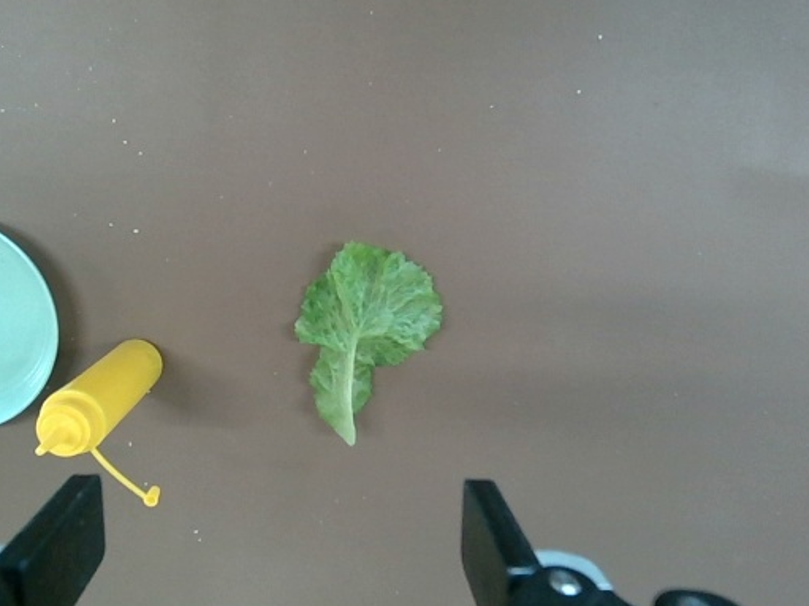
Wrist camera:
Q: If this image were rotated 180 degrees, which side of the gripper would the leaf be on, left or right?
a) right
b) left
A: b
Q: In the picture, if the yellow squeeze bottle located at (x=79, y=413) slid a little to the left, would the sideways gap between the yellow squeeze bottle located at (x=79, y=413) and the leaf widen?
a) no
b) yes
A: b
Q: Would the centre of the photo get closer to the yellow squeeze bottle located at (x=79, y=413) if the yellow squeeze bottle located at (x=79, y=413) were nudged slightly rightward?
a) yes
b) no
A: a
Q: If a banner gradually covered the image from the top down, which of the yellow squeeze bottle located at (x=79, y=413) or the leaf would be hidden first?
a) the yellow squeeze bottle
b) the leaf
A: b
